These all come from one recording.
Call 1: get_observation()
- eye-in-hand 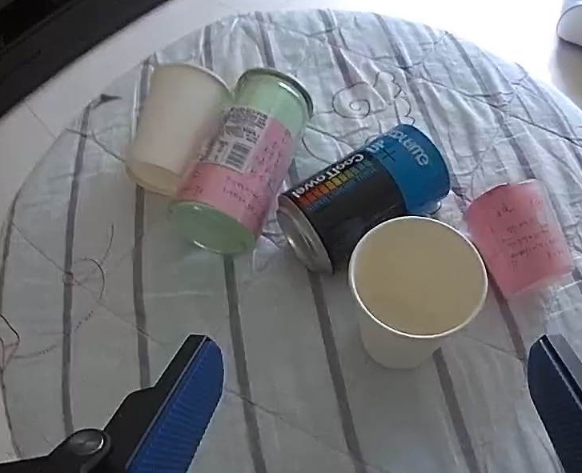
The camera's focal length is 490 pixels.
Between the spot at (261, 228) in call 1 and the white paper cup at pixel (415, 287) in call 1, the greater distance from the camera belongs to the spot at (261, 228) in call 1.
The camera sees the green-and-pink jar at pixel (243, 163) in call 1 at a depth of 13 inches.
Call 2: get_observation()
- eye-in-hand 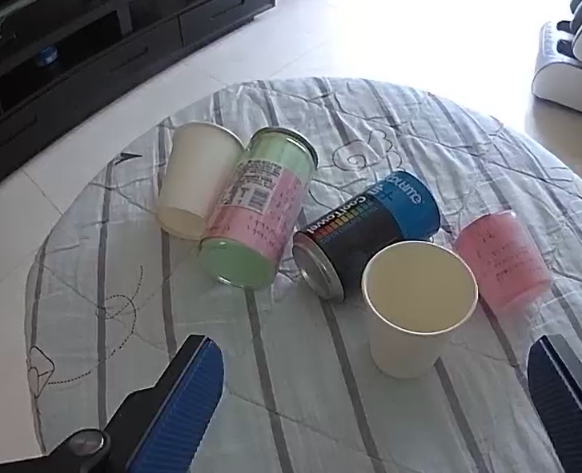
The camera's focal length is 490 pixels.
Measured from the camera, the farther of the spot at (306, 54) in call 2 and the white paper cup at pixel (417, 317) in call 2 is the spot at (306, 54) in call 2.
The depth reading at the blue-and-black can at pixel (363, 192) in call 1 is 12 inches.
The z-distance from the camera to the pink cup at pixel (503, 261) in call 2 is 14 inches.
